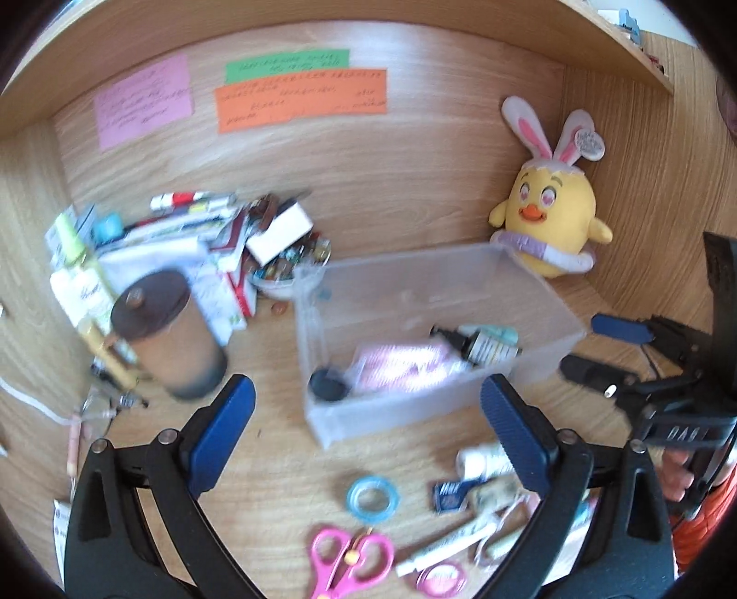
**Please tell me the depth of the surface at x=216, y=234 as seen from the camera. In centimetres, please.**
22.3 centimetres

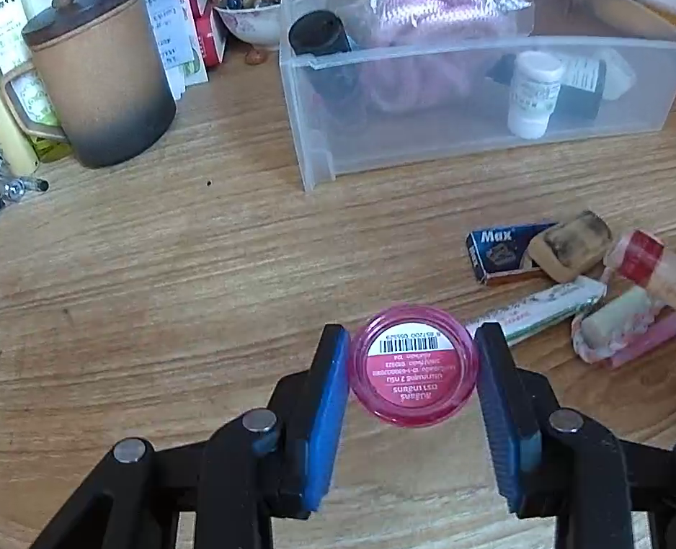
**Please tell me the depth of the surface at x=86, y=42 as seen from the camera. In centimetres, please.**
20.8 centimetres

